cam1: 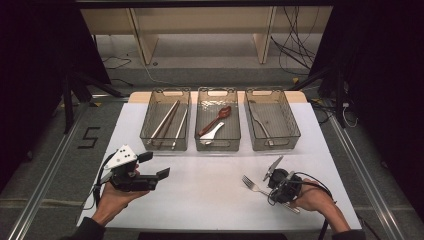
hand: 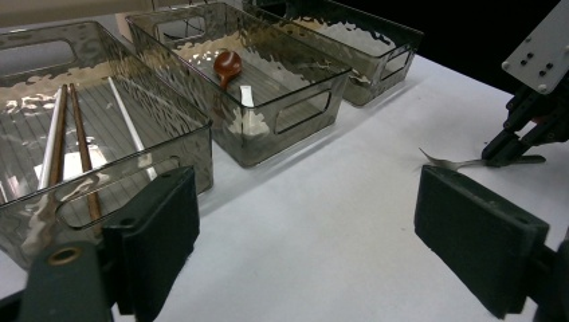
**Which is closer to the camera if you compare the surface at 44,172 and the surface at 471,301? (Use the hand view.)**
surface at 471,301

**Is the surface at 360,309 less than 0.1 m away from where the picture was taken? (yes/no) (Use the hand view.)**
no

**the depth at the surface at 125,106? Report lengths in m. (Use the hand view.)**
0.355

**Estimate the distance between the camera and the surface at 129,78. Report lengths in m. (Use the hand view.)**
0.347

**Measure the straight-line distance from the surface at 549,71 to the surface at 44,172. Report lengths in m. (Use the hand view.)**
0.465

